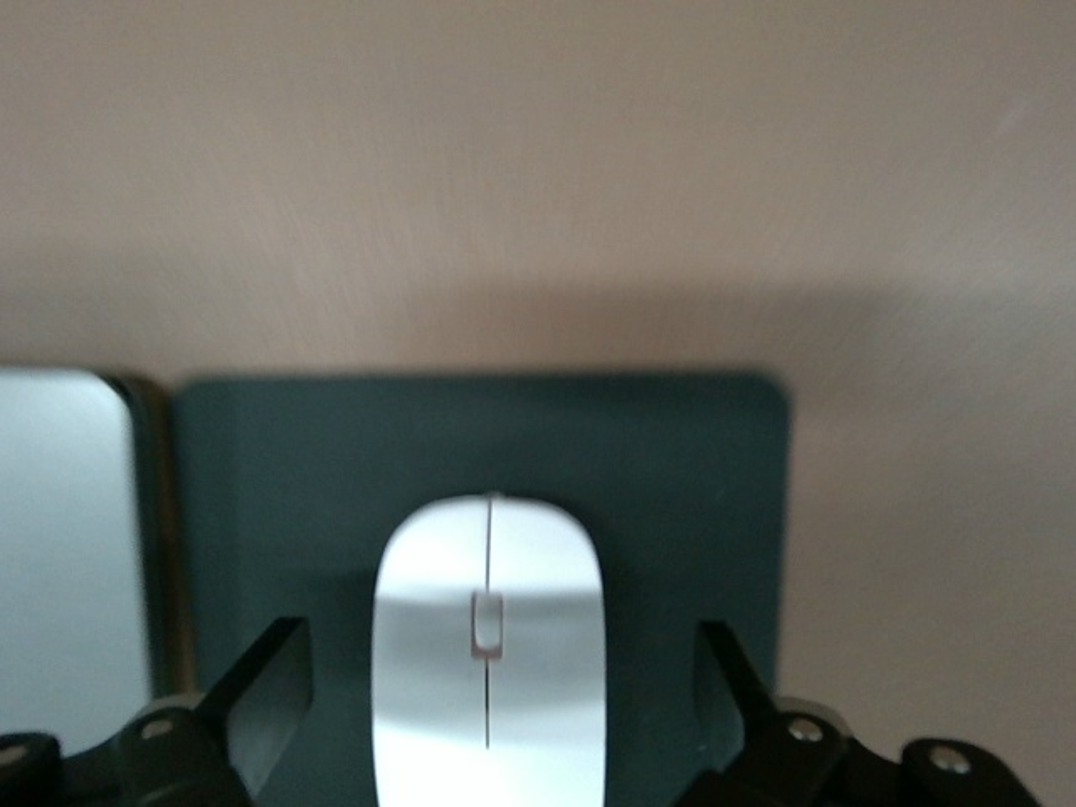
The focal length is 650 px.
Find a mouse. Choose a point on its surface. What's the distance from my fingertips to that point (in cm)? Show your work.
Where the fingertips would meet: at (502, 657), depth ~ 16.4 cm
Mouse: at (488, 643), depth ~ 15.5 cm
Ahead = object depth - fingertip depth = 15.5 - 16.4 = -0.9 cm
Right of the fingertips ~ -0.3 cm
Down from the fingertips ~ -0.7 cm
Distance = sqrt(ahead**2 + right**2 + down**2) = sqrt((-0.9)**2 + (-0.3)**2 + (-0.7)**2) = 1.2 cm
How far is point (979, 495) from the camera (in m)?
0.171
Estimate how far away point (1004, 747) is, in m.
0.184
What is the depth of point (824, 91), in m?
0.155
